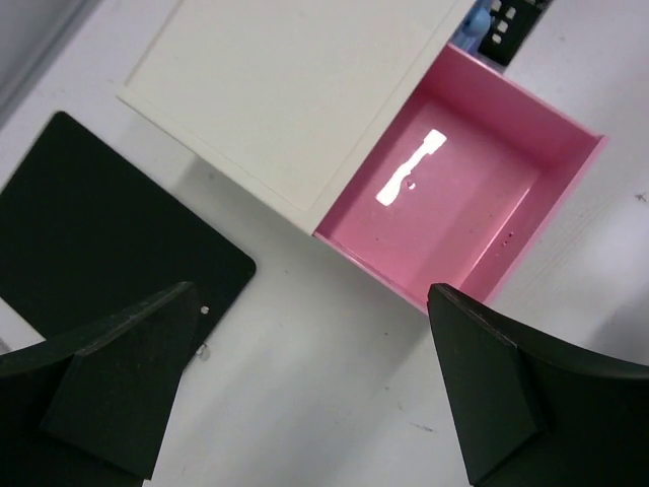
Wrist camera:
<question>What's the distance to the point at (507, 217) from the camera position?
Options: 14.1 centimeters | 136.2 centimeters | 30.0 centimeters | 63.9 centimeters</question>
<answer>30.0 centimeters</answer>
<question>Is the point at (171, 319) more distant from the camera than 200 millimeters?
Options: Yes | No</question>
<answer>No</answer>
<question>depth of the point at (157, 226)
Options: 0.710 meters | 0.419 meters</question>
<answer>0.419 meters</answer>
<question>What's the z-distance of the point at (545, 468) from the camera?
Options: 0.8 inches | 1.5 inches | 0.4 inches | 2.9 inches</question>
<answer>2.9 inches</answer>
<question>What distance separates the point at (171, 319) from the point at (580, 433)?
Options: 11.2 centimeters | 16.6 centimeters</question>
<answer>11.2 centimeters</answer>
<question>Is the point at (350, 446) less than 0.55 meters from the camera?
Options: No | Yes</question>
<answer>Yes</answer>
